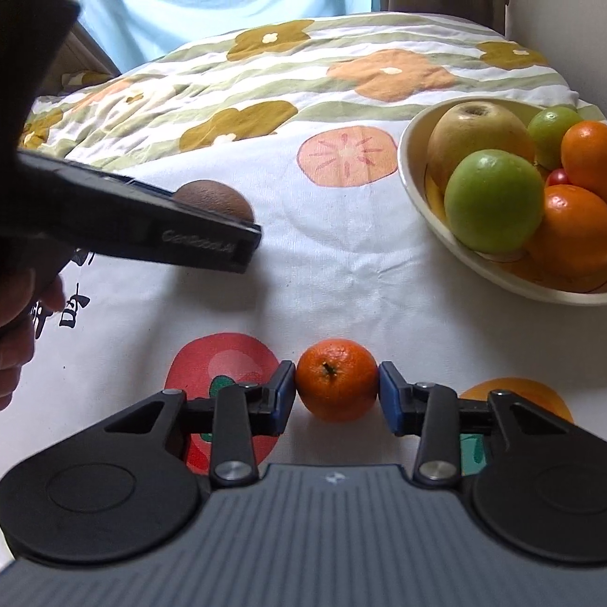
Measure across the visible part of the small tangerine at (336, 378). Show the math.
Real size ~ 3.3 cm
Endpoints: (336, 338), (336, 422)
Size in pixels = 422 - 338 = 84 px
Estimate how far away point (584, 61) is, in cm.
65.7
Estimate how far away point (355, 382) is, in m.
0.121
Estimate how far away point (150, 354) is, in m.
0.193
